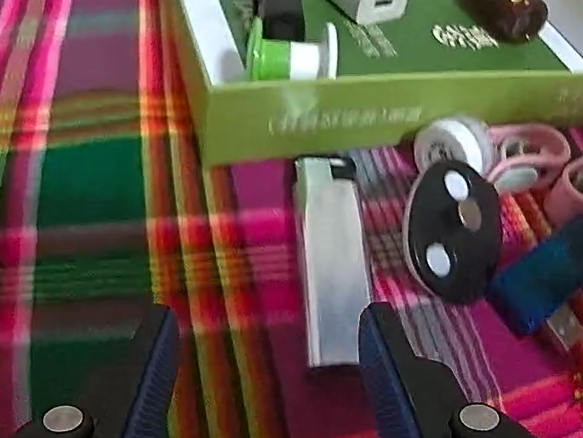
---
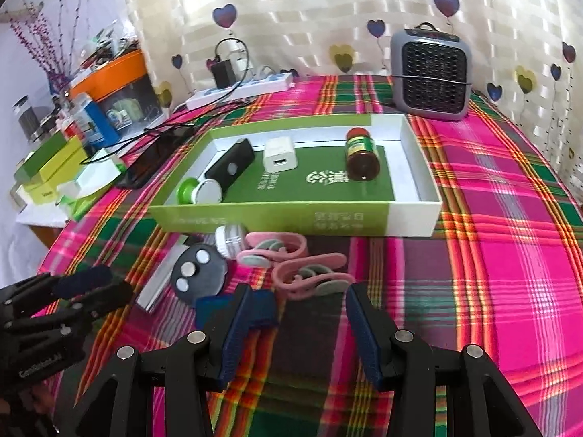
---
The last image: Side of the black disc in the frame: left.
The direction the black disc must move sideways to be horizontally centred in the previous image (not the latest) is left.
